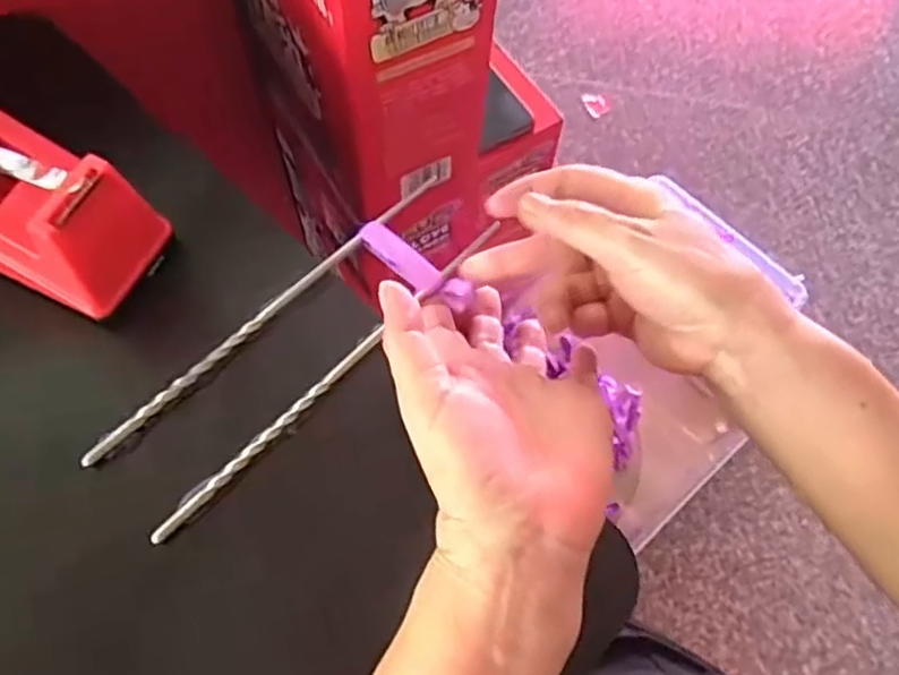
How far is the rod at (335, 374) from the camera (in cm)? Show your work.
Edges: (149, 542), (501, 223)
Physical size: about 23.0 cm
Size in pixels = sqrt((501 - 149)^2 + (542 - 223)^2) = 475 px
Focal length: about 730 px
Depth = focal length * physical size / size in pixels = 730 * 23.0 / 475 = 35.3 cm
